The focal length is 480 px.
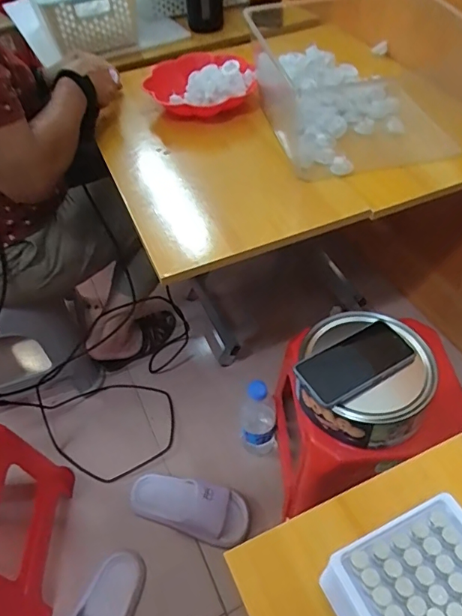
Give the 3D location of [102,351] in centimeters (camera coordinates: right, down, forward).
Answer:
(-26.5, 9.0, 99.6)

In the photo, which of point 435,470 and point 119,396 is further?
point 119,396

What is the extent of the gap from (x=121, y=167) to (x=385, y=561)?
830 mm

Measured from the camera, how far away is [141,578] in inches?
31.79

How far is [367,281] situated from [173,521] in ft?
2.511

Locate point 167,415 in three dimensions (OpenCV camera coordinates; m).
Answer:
(-0.134, 0.227, 1.019)

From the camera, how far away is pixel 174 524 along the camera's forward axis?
2.716 feet

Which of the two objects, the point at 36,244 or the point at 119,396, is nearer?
the point at 36,244

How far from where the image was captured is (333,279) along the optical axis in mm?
1261

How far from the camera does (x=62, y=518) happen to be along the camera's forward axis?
881 millimetres

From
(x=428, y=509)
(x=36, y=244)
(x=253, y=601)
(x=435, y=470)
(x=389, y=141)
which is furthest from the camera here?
(x=389, y=141)

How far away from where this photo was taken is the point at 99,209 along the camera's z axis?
890 millimetres

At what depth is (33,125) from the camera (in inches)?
27.01

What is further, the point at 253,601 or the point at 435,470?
the point at 435,470

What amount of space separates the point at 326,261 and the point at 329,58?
19.20 inches

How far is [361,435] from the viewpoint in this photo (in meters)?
0.649

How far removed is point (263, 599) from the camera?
36.3cm

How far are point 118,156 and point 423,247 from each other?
752mm

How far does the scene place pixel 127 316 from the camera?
94.7 cm

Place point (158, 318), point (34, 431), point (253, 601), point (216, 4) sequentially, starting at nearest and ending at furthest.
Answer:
point (253, 601) < point (34, 431) < point (158, 318) < point (216, 4)

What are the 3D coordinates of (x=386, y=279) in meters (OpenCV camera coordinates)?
(0.405, -0.075, 1.258)

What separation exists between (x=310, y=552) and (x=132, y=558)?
548mm

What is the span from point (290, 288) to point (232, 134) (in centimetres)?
52.6
